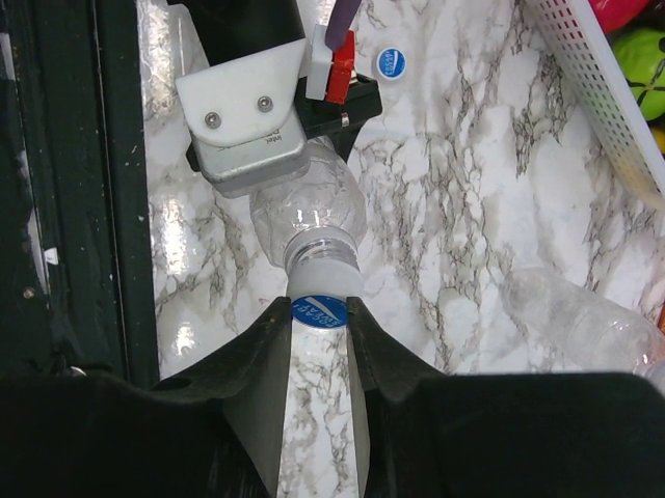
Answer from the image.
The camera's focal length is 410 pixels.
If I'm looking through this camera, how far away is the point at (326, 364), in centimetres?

The point at (326, 364) has a depth from the camera of 46 cm.

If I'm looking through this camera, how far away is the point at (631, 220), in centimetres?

The point at (631, 220) has a depth from the camera of 47 cm.

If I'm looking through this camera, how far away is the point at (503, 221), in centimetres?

The point at (503, 221) has a depth from the camera of 45 cm.

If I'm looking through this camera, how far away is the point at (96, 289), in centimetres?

The point at (96, 289) has a depth from the camera of 40 cm.

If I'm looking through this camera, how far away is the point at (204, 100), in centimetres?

The point at (204, 100) has a depth from the camera of 15 cm.

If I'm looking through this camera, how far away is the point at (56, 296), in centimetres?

The point at (56, 296) has a depth from the camera of 39 cm.

